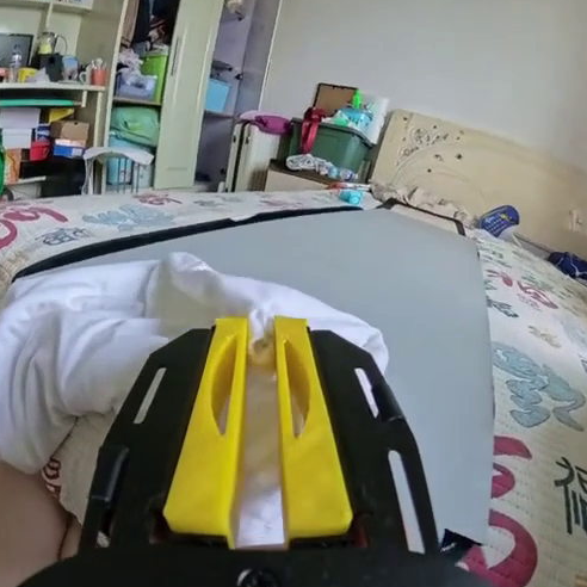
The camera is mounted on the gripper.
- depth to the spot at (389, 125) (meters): 2.3
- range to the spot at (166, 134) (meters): 2.5
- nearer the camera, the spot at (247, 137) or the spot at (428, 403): spot at (428, 403)
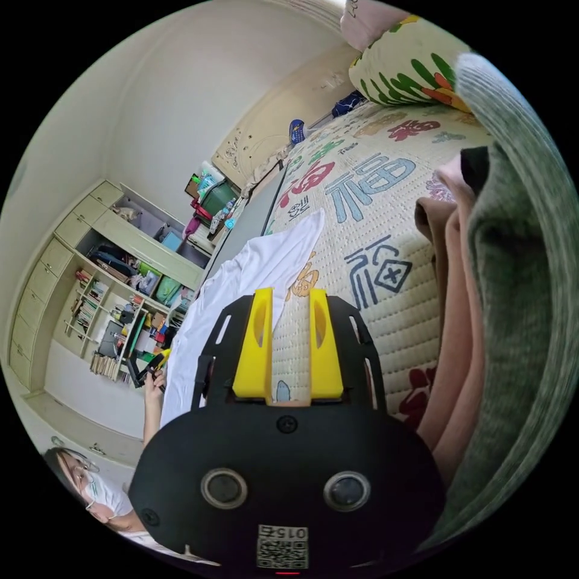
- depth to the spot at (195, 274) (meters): 2.6
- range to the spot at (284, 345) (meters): 0.2
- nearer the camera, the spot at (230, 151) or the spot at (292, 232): spot at (292, 232)
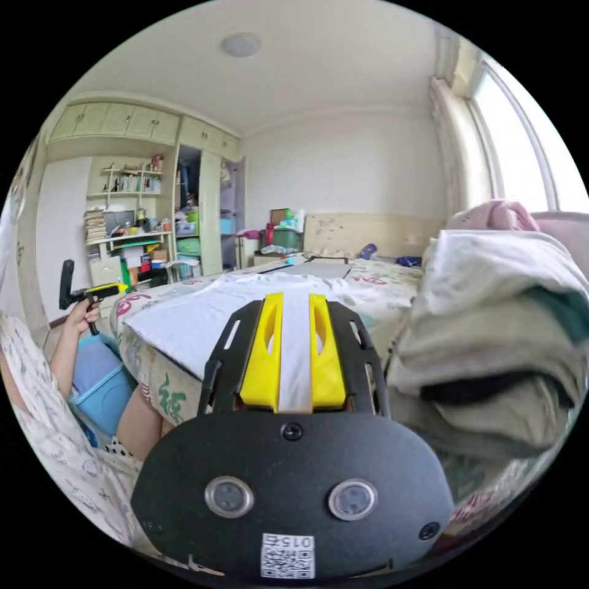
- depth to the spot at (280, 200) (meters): 2.6
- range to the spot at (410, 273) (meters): 1.3
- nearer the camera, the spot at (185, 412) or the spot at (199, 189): spot at (185, 412)
